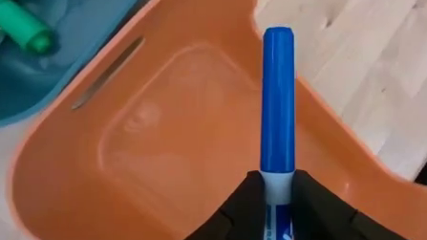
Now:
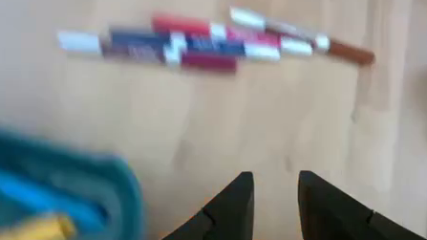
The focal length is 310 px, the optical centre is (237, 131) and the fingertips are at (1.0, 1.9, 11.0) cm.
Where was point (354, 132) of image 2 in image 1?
[410, 20]
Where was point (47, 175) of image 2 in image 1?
out of view
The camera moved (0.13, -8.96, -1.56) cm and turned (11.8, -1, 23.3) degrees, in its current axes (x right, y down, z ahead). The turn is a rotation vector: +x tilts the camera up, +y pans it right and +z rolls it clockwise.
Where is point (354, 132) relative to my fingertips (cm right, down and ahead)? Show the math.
Same point in image 1: (410, 20)
Lens distortion: small
With the camera's turn undone = (410, 20) rotated by (-11.8, 1, -23.3) degrees = (362, 30)
Shift in y = 30 − 132 = -102 px
Pixels from centre = 30 − 131 = -101 px
Depth = (focal length × move down − pixels from centre × move ahead) / shift = (310 × (-8.96) − (-101) × (-1.56)) / (-102) = (-2777.6 − 157.56) / (-102) = -2935.16 / (-102) = 28.8 cm
Right of the camera = (x − centre x) × depth / focal length = (354 − 237) × 28.8 / 310 = 10.9 cm
Down from the camera = (y − centre y) × depth / focal length = (132 − 131) × 28.8 / 310 = 0.1 cm
From the fingertips = (right, down, depth) − fingertips = (10.9, 0.1, 28.8) − (1.0, 1.9, 11.0) = (9.9, -1.8, 17.8) cm
Between the fingers? no
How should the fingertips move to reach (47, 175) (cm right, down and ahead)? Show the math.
Same point in image 1: out of view, so can't triangulate
Estimated depth ≈ 21.2 cm
Right of the camera ≈ -13.2 cm
Down from the camera ≈ 3.1 cm
From the fingertips = (right, down, depth) − fingertips = (-13.2, 3.1, 21.2) − (1.0, 1.9, 11.0) = (-14.2, 1.2, 10.2) cm
Between the fingers? no
